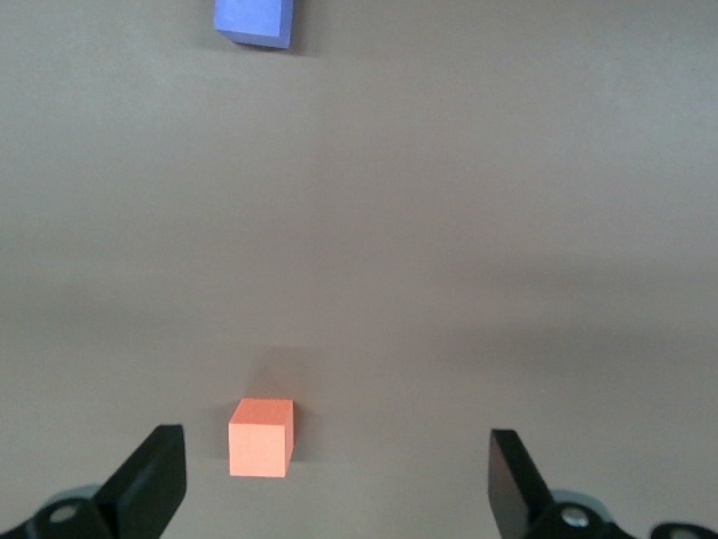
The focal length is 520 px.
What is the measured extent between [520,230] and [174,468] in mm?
485

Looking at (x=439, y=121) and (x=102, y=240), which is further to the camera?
(x=102, y=240)

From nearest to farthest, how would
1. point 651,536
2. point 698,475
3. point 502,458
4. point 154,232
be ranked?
point 651,536, point 502,458, point 154,232, point 698,475

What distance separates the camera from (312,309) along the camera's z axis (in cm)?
59.1

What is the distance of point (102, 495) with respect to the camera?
118 millimetres

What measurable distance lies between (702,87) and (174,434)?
0.610 meters

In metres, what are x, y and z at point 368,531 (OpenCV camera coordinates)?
(0.012, 0.330, 0.660)

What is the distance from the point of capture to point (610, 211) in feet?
1.828

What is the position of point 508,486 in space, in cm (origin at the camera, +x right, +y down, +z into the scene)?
(3.7, 5.3, 12.7)

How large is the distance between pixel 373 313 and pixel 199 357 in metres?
0.208

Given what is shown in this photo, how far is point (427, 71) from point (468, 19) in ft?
0.217

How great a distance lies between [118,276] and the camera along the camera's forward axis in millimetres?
586

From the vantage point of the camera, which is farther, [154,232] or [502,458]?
[154,232]

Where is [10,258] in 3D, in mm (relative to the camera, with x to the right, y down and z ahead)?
(-387, -12, 583)

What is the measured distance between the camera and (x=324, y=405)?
0.620 meters

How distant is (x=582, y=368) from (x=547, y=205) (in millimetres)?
200

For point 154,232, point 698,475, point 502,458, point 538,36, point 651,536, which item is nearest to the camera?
point 651,536

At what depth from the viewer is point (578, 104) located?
531mm

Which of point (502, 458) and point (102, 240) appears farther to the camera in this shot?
point (102, 240)

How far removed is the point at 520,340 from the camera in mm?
595

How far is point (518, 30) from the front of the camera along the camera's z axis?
0.515 metres

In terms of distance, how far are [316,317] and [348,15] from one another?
324 mm

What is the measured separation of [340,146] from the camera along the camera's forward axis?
1.792 ft
